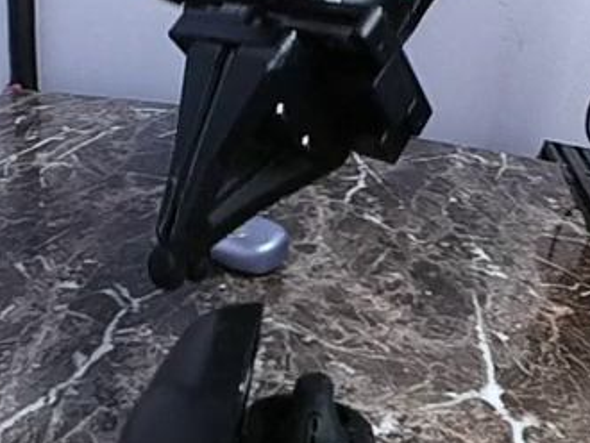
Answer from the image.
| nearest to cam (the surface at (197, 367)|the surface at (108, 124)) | surface at (197, 367) |
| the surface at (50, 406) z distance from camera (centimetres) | 28.3 |
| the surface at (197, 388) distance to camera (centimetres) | 8.7 |
